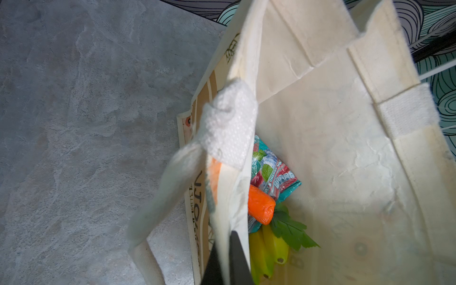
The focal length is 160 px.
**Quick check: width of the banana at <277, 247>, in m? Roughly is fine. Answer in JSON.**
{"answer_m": 0.03}

